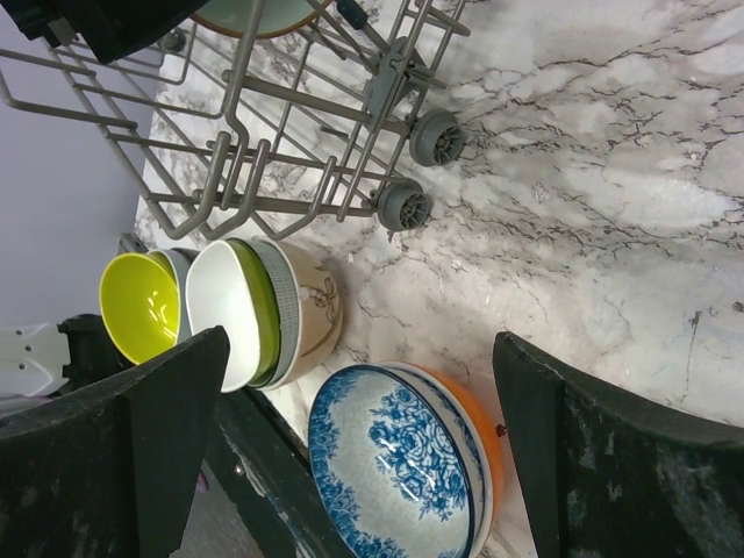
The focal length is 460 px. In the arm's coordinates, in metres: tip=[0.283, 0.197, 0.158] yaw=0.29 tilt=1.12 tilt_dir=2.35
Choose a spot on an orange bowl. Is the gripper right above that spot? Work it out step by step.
Orange bowl: pixel (471, 406)
Going straight down, the gripper lands at: (549, 324)
Gap right in the image ~ -0.027 m
Gap up in the image ~ -0.042 m
Image right, in the arm's axes = (cos(yaw), sin(yaw)) = (cos(0.29), sin(0.29)) = (0.958, 0.286)
Image up, in the arm's axes = (-sin(yaw), cos(yaw)) = (-0.286, 0.958)
Move = gap right * image right + gap up * image up = -0.027 * (0.958, 0.286) + (-0.042) * (-0.286, 0.958) = (-0.014, -0.048) m
Target = tip + move = (0.283, 0.197) + (-0.014, -0.048) = (0.269, 0.149) m
Length of the move = sqrt((-0.014)**2 + (-0.048)**2) = 0.050 m
Lined up (within 0.02 m)? 0.050 >= 0.02, so no
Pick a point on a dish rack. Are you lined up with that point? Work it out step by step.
Dish rack: pixel (340, 134)
Going straight down, the gripper lands at: (549, 324)
Gap right in the image ~ -0.166 m
Gap up in the image ~ 0.152 m
Image right, in the arm's axes = (cos(yaw), sin(yaw)) = (cos(0.29), sin(0.29)) = (0.958, 0.286)
Image up, in the arm's axes = (-sin(yaw), cos(yaw)) = (-0.286, 0.958)
Move = gap right * image right + gap up * image up = -0.166 * (0.958, 0.286) + 0.152 * (-0.286, 0.958) = (-0.203, 0.098) m
Target = tip + move = (0.283, 0.197) + (-0.203, 0.098) = (0.080, 0.295) m
Length of the move = sqrt((-0.203)**2 + 0.098**2) = 0.225 m
Lined up (within 0.02 m)? 0.225 >= 0.02, so no
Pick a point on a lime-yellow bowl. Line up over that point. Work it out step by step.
Lime-yellow bowl: pixel (137, 291)
Going straight down, the gripper lands at: (549, 324)
Gap right in the image ~ -0.383 m
Gap up in the image ~ 0.030 m
Image right, in the arm's axes = (cos(yaw), sin(yaw)) = (cos(0.29), sin(0.29)) = (0.958, 0.286)
Image up, in the arm's axes = (-sin(yaw), cos(yaw)) = (-0.286, 0.958)
Move = gap right * image right + gap up * image up = -0.383 * (0.958, 0.286) + 0.030 * (-0.286, 0.958) = (-0.375, -0.081) m
Target = tip + move = (0.283, 0.197) + (-0.375, -0.081) = (-0.092, 0.116) m
Length of the move = sqrt((-0.375)**2 + (-0.081)**2) = 0.384 m
Lined up already (within 0.02 m)? 0.384 >= 0.02, so no
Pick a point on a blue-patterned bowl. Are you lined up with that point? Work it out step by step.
Blue-patterned bowl: pixel (386, 458)
Going straight down, the gripper lands at: (549, 324)
Gap right in the image ~ -0.098 m
Gap up in the image ~ -0.088 m
Image right, in the arm's axes = (cos(yaw), sin(yaw)) = (cos(0.29), sin(0.29)) = (0.958, 0.286)
Image up, in the arm's axes = (-sin(yaw), cos(yaw)) = (-0.286, 0.958)
Move = gap right * image right + gap up * image up = -0.098 * (0.958, 0.286) + (-0.088) * (-0.286, 0.958) = (-0.069, -0.112) m
Target = tip + move = (0.283, 0.197) + (-0.069, -0.112) = (0.214, 0.085) m
Length of the move = sqrt((-0.069)**2 + (-0.112)**2) = 0.132 m
Lined up (within 0.02 m)? 0.132 >= 0.02, so no
